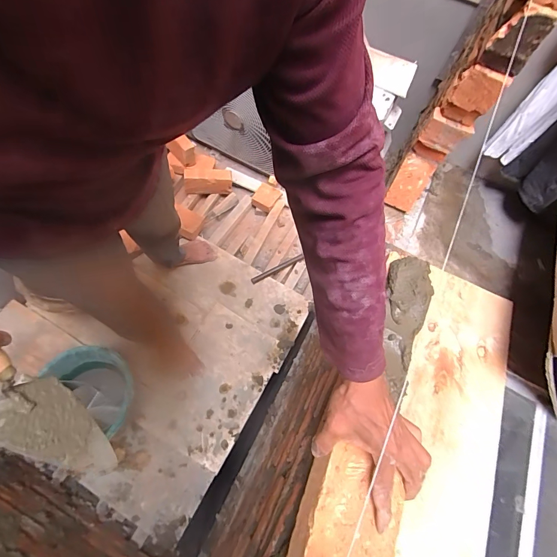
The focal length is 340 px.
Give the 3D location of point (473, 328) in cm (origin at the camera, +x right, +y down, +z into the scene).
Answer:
(66.9, 16.9, 120.5)

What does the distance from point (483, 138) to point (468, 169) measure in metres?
0.26

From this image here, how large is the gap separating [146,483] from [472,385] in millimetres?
1041

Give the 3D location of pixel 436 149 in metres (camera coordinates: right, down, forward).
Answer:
(0.469, -0.387, 1.013)

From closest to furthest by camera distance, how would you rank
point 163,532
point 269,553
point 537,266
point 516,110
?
1. point 269,553
2. point 163,532
3. point 516,110
4. point 537,266

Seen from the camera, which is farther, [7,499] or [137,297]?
[137,297]

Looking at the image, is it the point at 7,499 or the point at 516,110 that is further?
the point at 516,110

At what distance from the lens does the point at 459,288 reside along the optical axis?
1268mm

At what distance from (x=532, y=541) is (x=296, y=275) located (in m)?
1.01

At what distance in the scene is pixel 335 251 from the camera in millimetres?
355

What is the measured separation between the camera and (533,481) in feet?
3.46

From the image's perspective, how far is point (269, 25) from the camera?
202mm

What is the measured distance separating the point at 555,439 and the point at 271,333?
0.95m

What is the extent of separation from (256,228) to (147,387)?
71.6cm

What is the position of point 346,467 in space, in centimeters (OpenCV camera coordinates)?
(7.6, 21.3, 40.0)

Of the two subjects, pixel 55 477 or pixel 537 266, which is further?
pixel 537 266

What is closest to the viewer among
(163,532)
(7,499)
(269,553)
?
(269,553)

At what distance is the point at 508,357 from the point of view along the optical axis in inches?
47.27

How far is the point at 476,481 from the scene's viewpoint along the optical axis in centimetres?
100.0

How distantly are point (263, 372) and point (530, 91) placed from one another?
4.038 ft

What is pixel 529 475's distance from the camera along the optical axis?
1062 millimetres

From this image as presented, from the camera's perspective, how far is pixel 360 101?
0.900ft

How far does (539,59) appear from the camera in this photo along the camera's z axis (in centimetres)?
99.0
